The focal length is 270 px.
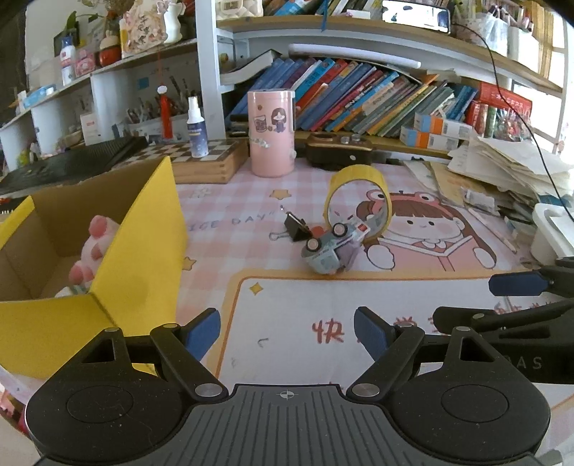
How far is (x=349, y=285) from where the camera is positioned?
0.268 metres

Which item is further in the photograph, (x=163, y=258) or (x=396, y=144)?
(x=396, y=144)

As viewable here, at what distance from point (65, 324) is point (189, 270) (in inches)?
7.04

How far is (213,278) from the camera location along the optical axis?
0.914ft

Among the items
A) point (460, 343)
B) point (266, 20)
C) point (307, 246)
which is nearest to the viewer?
point (460, 343)

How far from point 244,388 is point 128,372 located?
1.37 inches

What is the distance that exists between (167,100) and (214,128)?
15.1 centimetres

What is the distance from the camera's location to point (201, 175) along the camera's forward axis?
0.458 metres

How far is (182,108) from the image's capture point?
66.5 centimetres

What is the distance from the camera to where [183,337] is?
99mm

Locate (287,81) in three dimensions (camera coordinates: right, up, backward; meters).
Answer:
(-0.004, 0.385, -0.540)

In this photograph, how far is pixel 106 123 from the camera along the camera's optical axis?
0.619 m

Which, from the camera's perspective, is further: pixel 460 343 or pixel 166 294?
pixel 166 294

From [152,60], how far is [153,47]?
312 mm

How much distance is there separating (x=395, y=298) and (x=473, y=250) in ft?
0.542

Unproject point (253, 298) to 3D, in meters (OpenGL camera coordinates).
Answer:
(-0.035, -0.050, -0.257)

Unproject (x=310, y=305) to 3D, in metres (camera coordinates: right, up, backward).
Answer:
(0.020, -0.055, -0.249)

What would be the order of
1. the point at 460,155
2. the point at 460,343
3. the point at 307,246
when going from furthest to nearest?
the point at 460,155 → the point at 307,246 → the point at 460,343

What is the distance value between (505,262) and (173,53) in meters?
0.923

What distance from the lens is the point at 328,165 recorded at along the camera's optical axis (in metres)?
0.500

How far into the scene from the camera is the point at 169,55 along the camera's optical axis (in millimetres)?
607

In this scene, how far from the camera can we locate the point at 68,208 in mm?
263

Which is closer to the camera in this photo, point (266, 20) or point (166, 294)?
point (166, 294)
